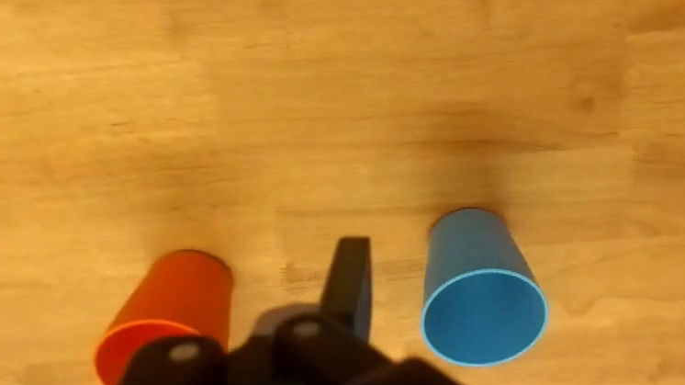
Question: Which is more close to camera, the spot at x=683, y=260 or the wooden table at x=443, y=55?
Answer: wooden table at x=443, y=55

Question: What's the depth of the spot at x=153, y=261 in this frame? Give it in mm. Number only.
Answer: 491

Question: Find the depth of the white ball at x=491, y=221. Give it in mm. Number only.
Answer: Not in frame

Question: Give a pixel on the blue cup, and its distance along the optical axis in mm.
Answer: x=477, y=247, 399mm

